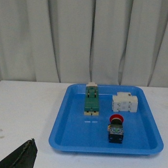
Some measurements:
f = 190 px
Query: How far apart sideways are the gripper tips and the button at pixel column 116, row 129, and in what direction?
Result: Right 4.7 cm.
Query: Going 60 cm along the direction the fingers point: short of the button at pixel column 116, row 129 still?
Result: No.
